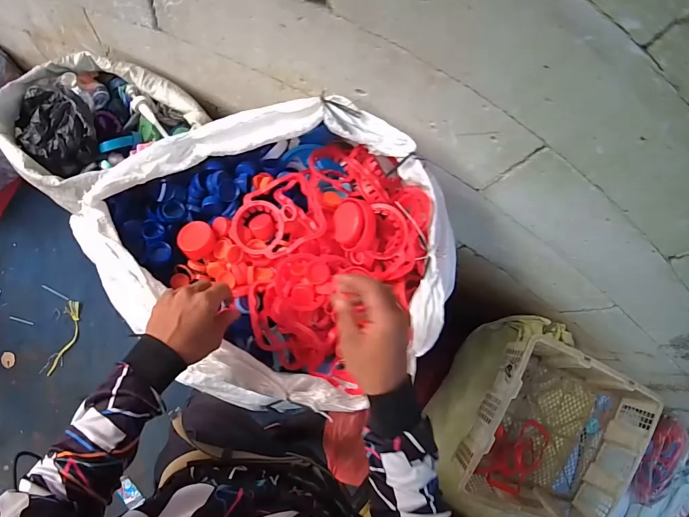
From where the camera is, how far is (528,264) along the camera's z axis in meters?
0.806

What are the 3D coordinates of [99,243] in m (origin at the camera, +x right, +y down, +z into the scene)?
(-0.333, -0.021, 0.502)

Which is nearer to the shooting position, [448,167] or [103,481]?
[103,481]

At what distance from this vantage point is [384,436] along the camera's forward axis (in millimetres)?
389

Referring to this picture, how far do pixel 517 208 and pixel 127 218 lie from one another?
1.999 ft

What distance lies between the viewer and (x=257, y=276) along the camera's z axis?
0.581 m

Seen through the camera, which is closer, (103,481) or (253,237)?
(103,481)

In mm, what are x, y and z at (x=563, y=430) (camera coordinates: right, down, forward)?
(586, 417, 893)

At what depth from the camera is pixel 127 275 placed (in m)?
0.498

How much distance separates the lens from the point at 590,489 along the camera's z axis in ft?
2.718

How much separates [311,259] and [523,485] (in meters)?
0.808

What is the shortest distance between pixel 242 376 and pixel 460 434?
2.127ft

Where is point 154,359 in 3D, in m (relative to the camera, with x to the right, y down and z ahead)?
(-0.182, 0.100, 0.369)

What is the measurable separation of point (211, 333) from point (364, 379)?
169 mm

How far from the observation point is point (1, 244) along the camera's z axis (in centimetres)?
117.6

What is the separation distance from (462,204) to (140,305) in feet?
1.856

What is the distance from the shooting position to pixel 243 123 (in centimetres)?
56.8

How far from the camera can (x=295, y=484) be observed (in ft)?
1.552

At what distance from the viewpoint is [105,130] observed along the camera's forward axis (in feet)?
2.281

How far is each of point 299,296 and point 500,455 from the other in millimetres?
656
